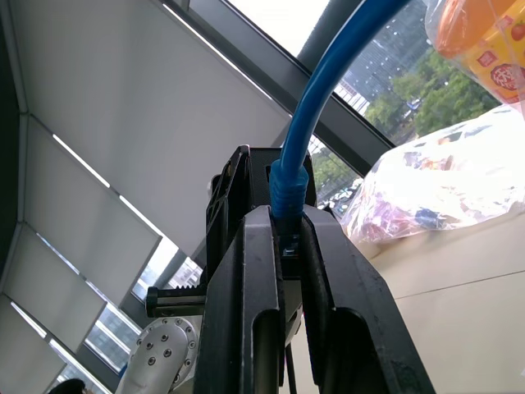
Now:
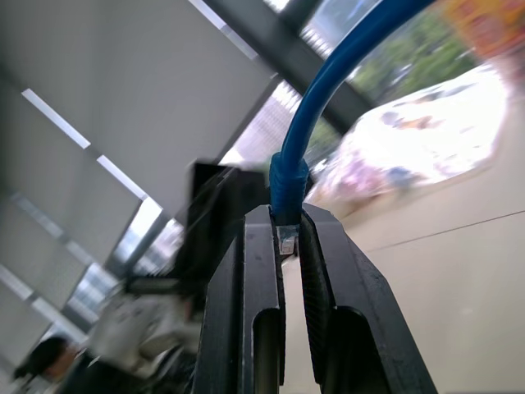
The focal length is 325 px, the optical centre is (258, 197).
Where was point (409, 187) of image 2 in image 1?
[439, 230]
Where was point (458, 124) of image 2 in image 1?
[484, 165]
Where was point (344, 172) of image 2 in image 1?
[367, 214]
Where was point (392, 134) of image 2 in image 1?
[415, 174]
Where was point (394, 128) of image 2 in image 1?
[417, 169]
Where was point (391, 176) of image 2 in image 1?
[418, 219]
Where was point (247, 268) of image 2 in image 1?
on the gripper
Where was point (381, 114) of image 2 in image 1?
[401, 154]
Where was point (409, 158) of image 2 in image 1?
[436, 200]
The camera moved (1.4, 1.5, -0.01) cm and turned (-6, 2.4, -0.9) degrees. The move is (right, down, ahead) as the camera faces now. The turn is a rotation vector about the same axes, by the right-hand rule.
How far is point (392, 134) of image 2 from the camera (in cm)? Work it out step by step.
In image 1: (415, 174)
Lens distortion: small
Corrected for the turn = (415, 174) rotated by (6, -2.4, 0.9) degrees = (401, 143)
Shift in x = 401 - 392 = 9 px, too small to triangulate
Estimated depth ≈ 49.1 cm
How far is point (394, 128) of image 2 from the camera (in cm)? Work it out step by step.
In image 1: (417, 169)
Lens distortion: small
Corrected for the turn = (417, 169) rotated by (6, -2.4, 0.9) degrees = (403, 138)
Shift in y = 138 - 128 = 10 px
Pixels from centre = 138 - 197 = -59 px
Depth = (focal length × move down - pixels from centre × move ahead) / shift = (325 × 1.5 - (-59) × (-0.01)) / 10 = (487.5 - 0.59) / 10 = 486.91 / 10 = 48.7 cm
